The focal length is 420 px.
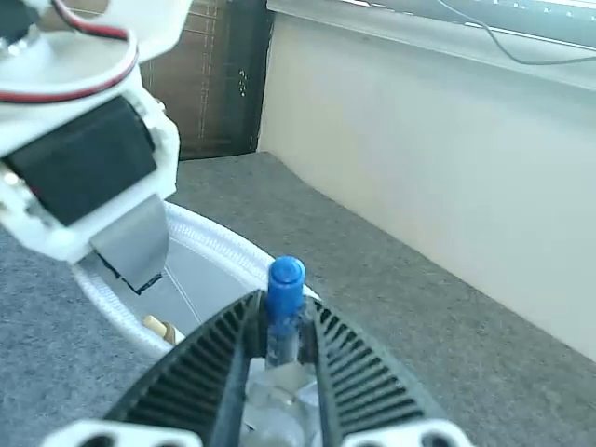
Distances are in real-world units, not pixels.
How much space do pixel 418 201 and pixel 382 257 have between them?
90mm

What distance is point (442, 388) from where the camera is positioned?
0.343 m

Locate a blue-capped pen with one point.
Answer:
(284,297)

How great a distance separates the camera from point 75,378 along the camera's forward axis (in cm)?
29.9

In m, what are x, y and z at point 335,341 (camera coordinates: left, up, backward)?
(-0.007, -0.029, -0.105)

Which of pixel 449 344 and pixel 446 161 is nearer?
pixel 449 344

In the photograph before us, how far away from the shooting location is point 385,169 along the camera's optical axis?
565 mm

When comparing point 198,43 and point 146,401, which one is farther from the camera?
point 198,43

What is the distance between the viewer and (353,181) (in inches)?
24.05

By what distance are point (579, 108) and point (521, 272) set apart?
6.71 inches

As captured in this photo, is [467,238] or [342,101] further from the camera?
[342,101]

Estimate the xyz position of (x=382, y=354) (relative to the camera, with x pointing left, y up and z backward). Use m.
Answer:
(-0.018, -0.031, -0.099)

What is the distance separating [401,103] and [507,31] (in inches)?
5.72

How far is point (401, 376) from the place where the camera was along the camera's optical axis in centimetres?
9.2

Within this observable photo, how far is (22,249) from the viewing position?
1.334ft

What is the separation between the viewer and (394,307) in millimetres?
423

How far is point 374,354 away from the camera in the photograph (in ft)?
0.326

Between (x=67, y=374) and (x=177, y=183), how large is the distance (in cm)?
32.6
